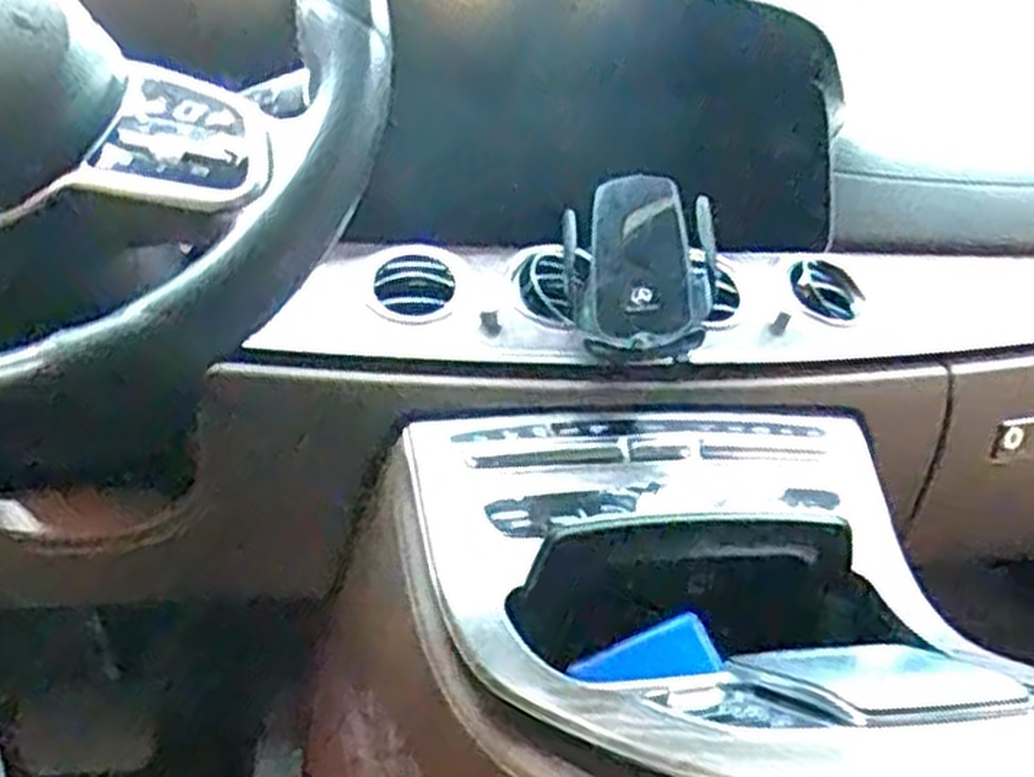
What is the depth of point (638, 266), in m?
0.604
